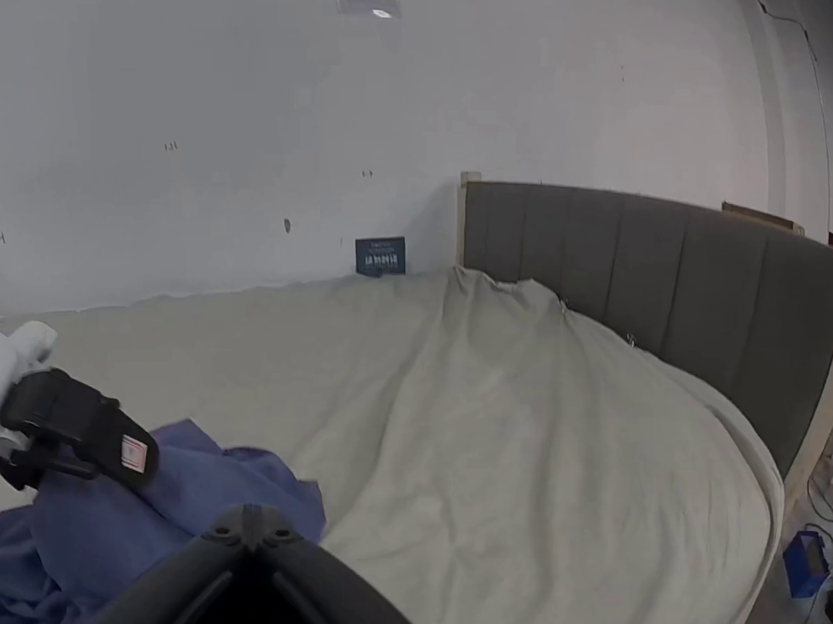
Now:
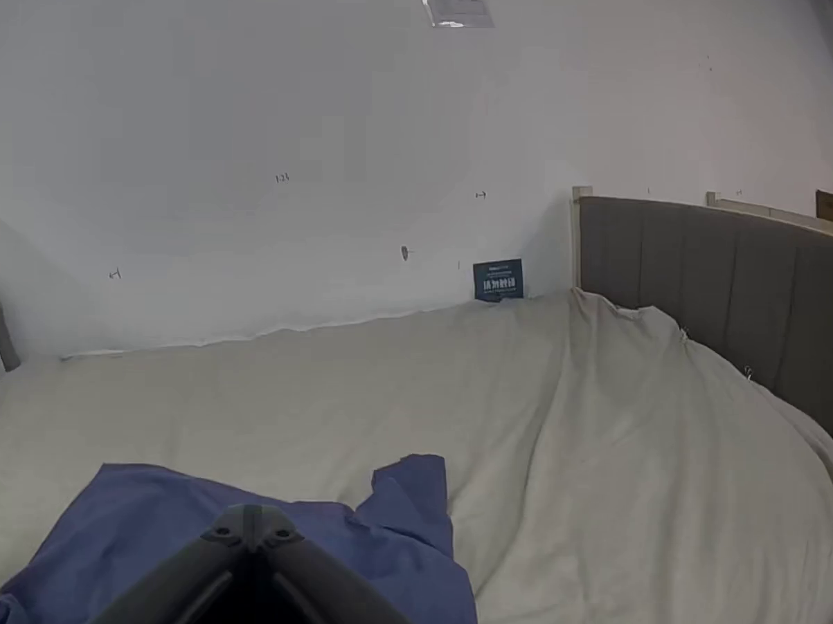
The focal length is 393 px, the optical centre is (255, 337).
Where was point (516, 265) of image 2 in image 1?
[399, 242]
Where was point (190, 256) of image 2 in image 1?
[74, 221]
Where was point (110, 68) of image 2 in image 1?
[17, 29]
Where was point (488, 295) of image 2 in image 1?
[369, 270]
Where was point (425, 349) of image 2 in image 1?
[297, 313]
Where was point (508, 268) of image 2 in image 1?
[391, 245]
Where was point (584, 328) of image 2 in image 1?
[460, 298]
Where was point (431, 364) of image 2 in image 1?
[300, 325]
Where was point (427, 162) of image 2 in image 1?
[316, 140]
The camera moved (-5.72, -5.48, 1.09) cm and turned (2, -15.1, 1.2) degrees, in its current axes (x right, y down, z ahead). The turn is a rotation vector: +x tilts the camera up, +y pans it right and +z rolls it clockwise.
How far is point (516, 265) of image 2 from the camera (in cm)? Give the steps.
Match in image 1: (399, 242)
Lens distortion: too large to triangulate
Estimated depth ≈ 108.4 cm
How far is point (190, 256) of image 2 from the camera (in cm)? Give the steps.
Match in image 1: (74, 221)
Lens distortion: too large to triangulate
Estimated depth ≈ 127.1 cm
